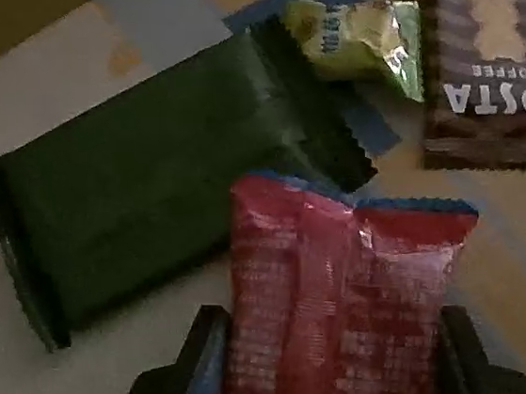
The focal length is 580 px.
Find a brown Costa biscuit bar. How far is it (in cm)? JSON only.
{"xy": [494, 45], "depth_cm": 15.7}
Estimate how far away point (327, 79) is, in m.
0.154
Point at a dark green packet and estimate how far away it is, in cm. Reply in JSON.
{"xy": [141, 196], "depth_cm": 12.7}
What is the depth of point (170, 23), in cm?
16.5
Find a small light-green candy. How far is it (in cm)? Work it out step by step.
Position in the image: (362, 36)
Edge pixels: (299, 50), (421, 50)
Size in pixels = 421 - 299 = 122 px
True size ≈ 3.3 cm
Depth = focal length × true size / size in pixels = 580 × 3.3 / 122 = 15.7 cm
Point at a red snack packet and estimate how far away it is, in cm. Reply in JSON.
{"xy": [339, 318], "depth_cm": 11.2}
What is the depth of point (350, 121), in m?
0.153
